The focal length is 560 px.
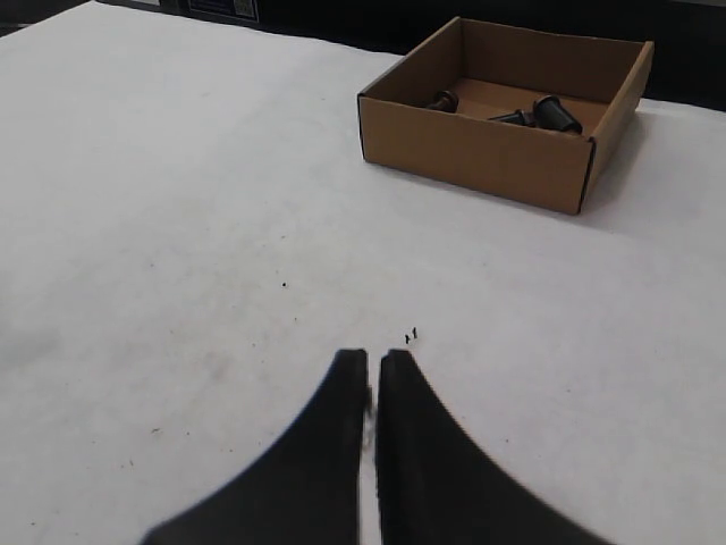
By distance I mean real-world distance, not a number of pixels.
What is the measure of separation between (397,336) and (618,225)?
0.15m

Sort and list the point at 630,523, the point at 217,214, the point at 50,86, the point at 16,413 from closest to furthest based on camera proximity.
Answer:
1. the point at 630,523
2. the point at 16,413
3. the point at 217,214
4. the point at 50,86

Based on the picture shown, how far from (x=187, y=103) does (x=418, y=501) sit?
0.46 metres

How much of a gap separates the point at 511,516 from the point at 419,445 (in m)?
0.02

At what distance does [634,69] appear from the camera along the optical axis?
0.35 metres

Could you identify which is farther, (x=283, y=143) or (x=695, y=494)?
(x=283, y=143)

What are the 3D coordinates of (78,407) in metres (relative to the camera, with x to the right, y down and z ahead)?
(-0.128, 0.069, 0.245)

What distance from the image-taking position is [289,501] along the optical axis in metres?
0.07

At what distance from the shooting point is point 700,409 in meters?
0.23

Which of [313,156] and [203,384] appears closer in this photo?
[203,384]

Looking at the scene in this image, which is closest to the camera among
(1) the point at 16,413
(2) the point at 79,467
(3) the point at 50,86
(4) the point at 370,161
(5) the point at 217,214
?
(2) the point at 79,467

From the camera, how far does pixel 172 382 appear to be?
252mm

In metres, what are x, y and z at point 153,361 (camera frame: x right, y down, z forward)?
(-0.102, 0.053, 0.262)

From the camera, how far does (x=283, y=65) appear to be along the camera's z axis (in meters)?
0.52

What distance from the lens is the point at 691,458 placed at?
210mm

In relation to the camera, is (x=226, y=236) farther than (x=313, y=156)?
No

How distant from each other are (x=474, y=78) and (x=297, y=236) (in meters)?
0.23

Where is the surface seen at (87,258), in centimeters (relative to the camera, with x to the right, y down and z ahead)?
(-16.3, 0.6, 32.2)

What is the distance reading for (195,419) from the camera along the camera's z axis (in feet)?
0.78

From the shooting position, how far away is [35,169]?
401 millimetres

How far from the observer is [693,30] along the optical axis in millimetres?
436

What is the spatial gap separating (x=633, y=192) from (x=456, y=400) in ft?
0.61

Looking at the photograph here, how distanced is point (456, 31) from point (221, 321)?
0.30 m
